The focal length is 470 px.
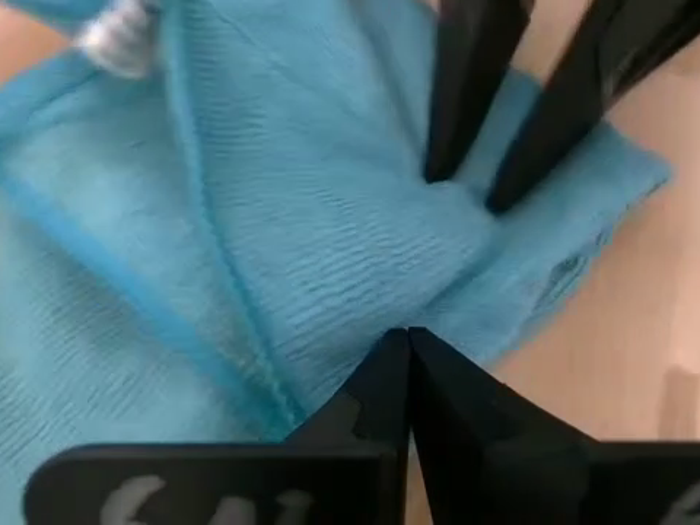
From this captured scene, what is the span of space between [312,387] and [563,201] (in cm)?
8.2

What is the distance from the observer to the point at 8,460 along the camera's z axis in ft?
0.338

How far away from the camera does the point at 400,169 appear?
130 mm

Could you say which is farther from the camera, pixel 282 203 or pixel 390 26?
pixel 390 26

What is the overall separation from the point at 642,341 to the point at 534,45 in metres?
0.099

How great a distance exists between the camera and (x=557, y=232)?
12.4 centimetres

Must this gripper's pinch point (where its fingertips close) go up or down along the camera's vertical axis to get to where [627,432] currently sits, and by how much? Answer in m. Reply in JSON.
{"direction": "down", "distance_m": 0.020}

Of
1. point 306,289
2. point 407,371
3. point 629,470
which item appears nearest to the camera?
point 629,470

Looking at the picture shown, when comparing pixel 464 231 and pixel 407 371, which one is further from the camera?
pixel 464 231

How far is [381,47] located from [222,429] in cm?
11.6

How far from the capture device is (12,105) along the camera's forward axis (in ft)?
0.430

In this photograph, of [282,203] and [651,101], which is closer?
[282,203]

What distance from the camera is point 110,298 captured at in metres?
0.116

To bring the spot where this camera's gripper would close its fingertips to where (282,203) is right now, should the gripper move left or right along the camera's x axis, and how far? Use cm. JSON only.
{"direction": "left", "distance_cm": 3.0}

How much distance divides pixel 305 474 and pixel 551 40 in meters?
0.166

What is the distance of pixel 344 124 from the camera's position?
13.5 cm

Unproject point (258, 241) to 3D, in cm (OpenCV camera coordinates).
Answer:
(-2.3, -0.5, 12.1)

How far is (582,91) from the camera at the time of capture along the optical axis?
0.345ft

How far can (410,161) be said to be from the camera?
5.16 inches

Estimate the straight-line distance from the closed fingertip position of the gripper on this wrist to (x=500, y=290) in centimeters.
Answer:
3.1

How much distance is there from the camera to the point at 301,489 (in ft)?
0.115

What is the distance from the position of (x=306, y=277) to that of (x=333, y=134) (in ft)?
0.142

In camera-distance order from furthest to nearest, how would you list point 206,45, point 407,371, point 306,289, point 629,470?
1. point 206,45
2. point 306,289
3. point 407,371
4. point 629,470

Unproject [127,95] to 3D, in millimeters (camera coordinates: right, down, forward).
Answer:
(-63, -47, 135)

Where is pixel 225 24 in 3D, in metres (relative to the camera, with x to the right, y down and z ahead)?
(-0.037, -0.070, 0.139)

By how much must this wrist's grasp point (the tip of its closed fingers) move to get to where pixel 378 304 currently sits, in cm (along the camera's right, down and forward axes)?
(-0.6, -1.0, 0.6)

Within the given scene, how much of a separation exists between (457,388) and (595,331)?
6.6 centimetres
